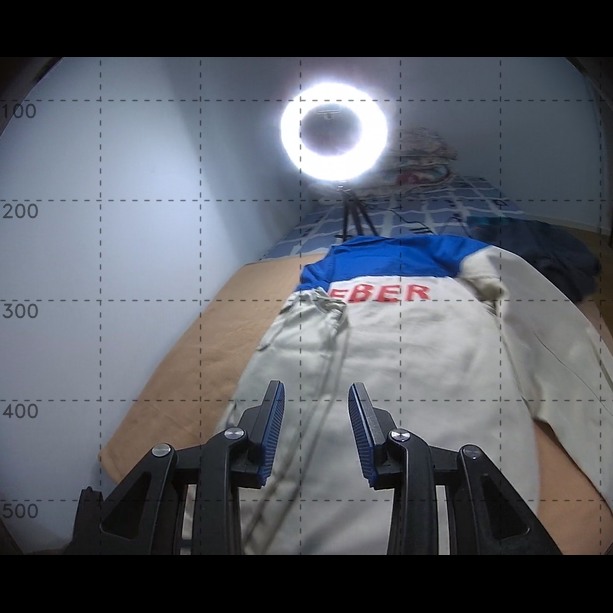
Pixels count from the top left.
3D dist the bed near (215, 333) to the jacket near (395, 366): 0.400 meters
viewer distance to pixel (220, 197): 0.715 meters
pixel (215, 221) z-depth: 0.704 meters
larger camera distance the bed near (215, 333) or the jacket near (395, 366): the bed
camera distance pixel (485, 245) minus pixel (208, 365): -0.096 meters
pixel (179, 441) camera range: 0.325 meters
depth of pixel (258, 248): 0.878 meters
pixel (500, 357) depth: 0.258 meters
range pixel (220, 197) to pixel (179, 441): 0.701 meters
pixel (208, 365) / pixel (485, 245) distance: 0.602 meters
